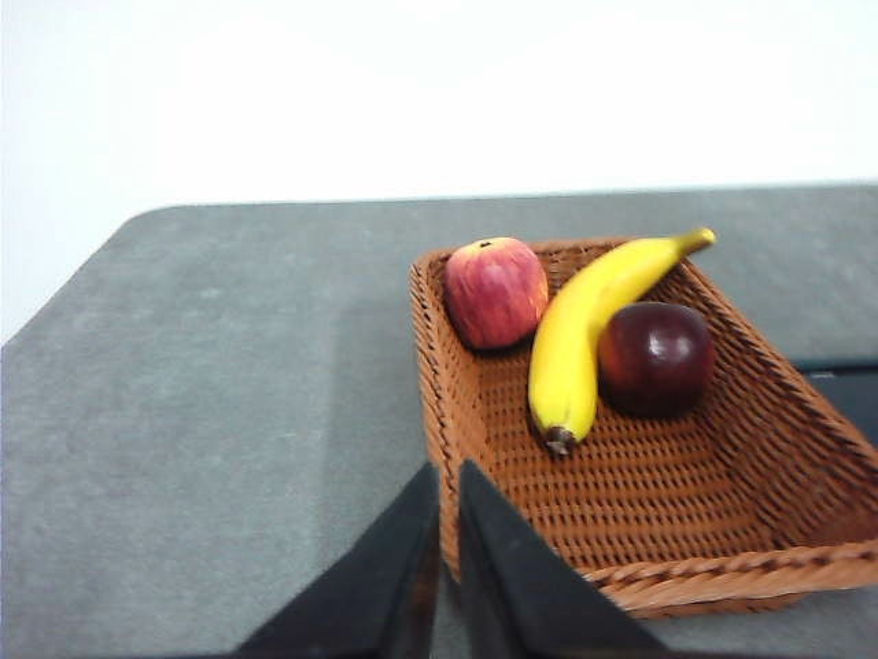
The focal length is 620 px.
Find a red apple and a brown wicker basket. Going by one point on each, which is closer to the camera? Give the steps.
Red apple: at (495, 288), depth ≈ 39.6 cm
Brown wicker basket: at (686, 508), depth ≈ 31.7 cm
Depths: 31.7 < 39.6
Answer: brown wicker basket
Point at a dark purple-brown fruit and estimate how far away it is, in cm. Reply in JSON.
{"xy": [655, 357], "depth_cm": 34.5}
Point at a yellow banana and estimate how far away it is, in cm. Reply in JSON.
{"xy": [583, 337], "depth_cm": 38.0}
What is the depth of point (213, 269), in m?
0.576
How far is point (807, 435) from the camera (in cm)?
30.2
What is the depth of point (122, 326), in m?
0.491
